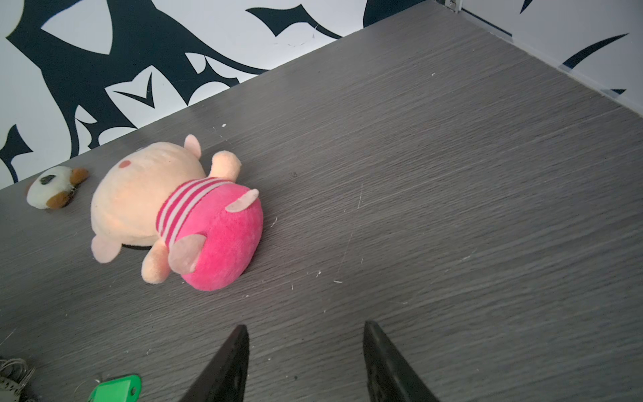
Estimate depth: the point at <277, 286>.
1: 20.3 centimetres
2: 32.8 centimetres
1: 20.3 centimetres
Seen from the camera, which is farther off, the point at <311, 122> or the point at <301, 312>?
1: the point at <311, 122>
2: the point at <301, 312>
1: the point at <311, 122>
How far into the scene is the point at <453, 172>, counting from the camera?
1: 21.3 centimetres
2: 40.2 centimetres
1: 21.3 centimetres
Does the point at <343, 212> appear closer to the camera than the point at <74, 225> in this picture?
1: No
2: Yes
2: Yes
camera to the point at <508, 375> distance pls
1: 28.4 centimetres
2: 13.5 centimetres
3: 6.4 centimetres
2: 13.5 centimetres
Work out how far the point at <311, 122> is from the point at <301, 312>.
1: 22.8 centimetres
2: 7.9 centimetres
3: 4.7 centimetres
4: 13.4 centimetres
1: 22.8 centimetres
